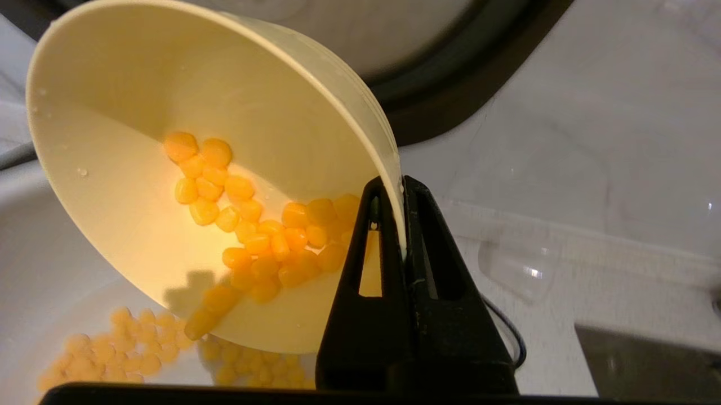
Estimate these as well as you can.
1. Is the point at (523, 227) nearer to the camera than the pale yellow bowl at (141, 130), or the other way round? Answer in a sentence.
In this photo, of the pale yellow bowl at (141, 130) and the point at (523, 227), the one closer to the camera is the pale yellow bowl at (141, 130).
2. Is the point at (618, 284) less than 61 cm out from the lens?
yes
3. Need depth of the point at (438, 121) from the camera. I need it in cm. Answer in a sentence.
The z-distance from the camera to the point at (438, 121) is 20.4 cm.
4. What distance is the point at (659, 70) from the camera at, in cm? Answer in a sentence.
The camera is separated from the point at (659, 70) by 30.9 cm.
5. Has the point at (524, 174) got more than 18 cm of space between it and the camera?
yes
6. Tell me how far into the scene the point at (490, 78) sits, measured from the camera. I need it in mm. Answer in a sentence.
In camera coordinates, the point at (490, 78) has a depth of 175 mm.
